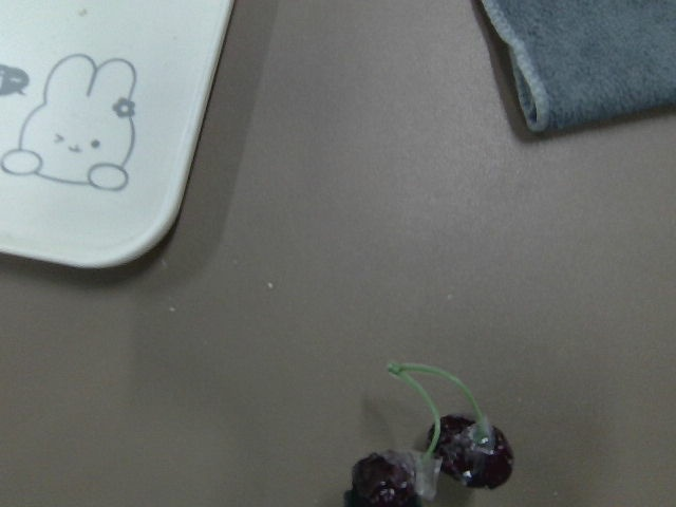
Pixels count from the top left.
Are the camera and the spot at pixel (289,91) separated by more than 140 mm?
Yes.
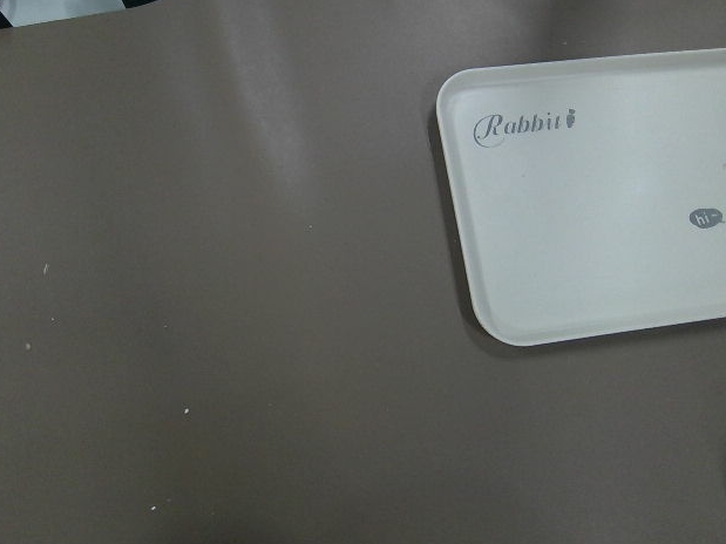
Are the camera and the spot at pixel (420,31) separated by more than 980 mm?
No.
